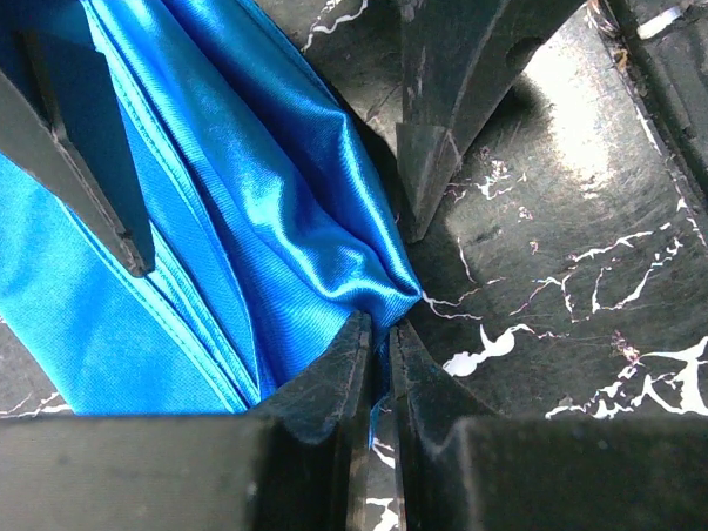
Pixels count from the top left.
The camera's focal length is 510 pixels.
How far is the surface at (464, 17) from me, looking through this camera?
10.7 cm.
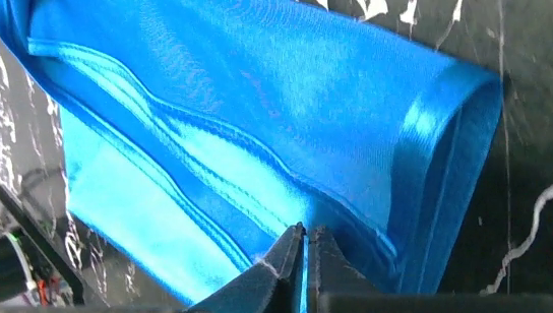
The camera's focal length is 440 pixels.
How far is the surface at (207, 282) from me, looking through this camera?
20.1 cm.
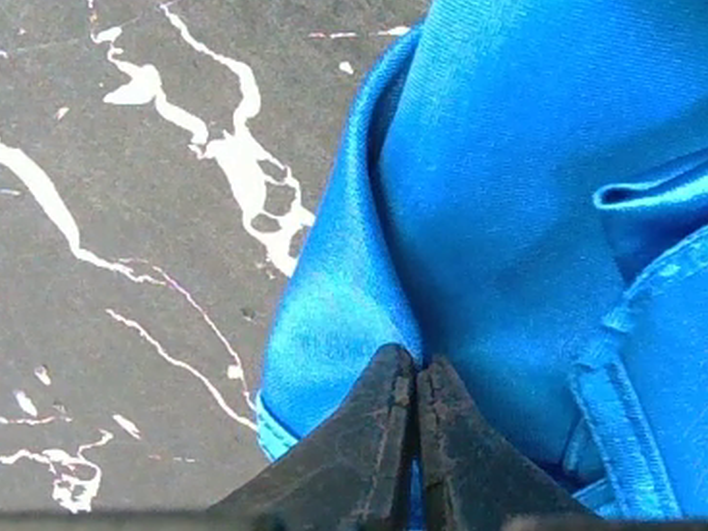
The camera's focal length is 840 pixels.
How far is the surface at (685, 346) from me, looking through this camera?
12.5 cm.
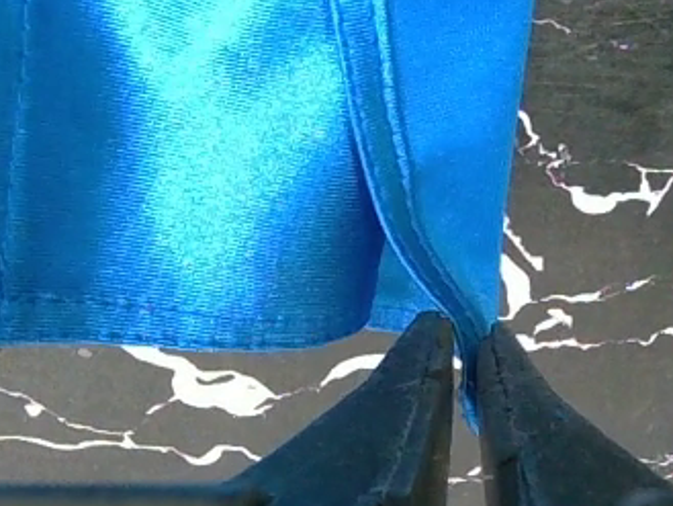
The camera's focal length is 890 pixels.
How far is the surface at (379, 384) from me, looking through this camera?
11.1 cm.
